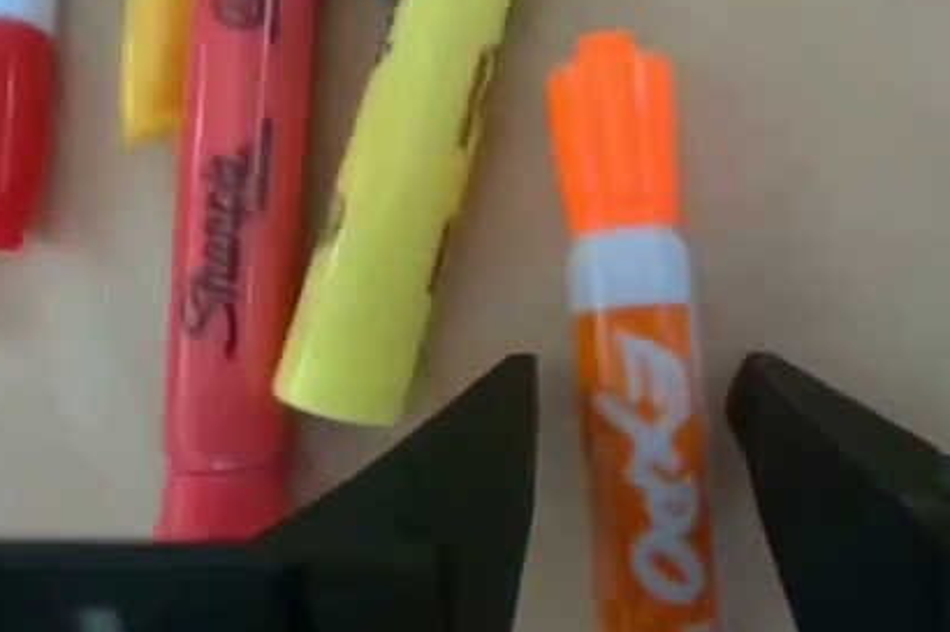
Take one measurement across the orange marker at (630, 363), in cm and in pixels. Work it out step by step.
Actual span ≈ 1.6 cm
Edges: (575, 369), (697, 357)
Span in the image = √((697 - 575)² + (369 - 357)²) = 123 px
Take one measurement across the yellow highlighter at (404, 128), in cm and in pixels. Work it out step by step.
Actual span ≈ 1.6 cm
Edges: (357, 114), (475, 149)
Span in the image = √((475 - 357)² + (149 - 114)²) = 123 px
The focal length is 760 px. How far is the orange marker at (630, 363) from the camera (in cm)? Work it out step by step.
Distance from the camera = focal length · actual span / span in the image = 760 · 1.6 / 123 = 9.9 cm
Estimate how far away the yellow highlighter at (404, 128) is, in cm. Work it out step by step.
Distance from the camera = focal length · actual span / span in the image = 760 · 1.6 / 123 = 9.9 cm
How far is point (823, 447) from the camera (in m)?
0.080
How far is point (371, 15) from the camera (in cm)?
11.9
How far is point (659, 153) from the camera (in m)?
0.101
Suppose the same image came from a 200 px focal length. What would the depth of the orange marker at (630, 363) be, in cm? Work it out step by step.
Distance from the camera = focal length · actual span / span in the image = 200 · 1.6 / 123 = 2.6 cm
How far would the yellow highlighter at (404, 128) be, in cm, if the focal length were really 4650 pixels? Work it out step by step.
Distance from the camera = focal length · actual span / span in the image = 4650 · 1.6 / 123 = 60.5 cm
